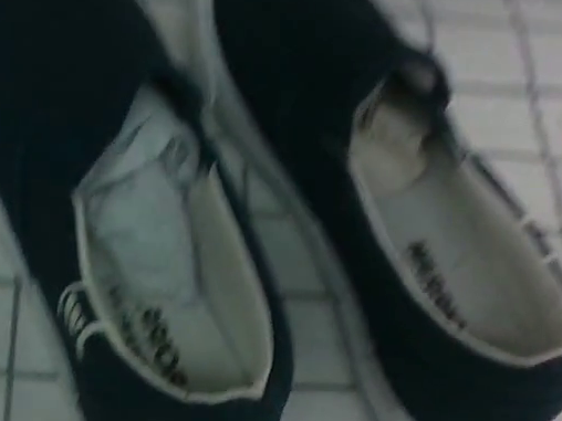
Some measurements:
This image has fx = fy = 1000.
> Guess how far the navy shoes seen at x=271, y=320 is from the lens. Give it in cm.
32.5 centimeters.
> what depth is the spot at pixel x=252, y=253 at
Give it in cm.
34.4 centimeters or so.
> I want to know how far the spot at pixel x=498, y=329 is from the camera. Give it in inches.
It's roughly 14.8 inches from the lens.
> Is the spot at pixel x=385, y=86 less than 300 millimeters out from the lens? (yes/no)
no
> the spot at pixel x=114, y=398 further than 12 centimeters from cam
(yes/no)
yes
